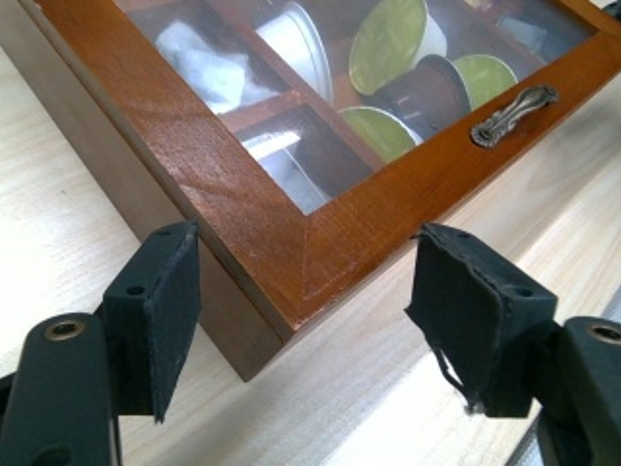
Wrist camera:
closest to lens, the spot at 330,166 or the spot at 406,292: The spot at 330,166
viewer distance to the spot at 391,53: 19.0 centimeters
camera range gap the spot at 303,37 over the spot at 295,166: 3.7 centimeters
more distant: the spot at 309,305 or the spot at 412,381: The spot at 412,381
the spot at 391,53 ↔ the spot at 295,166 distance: 8.9 centimeters
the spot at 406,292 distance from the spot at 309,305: 9.2 centimeters
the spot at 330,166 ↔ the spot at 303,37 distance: 6.8 centimeters
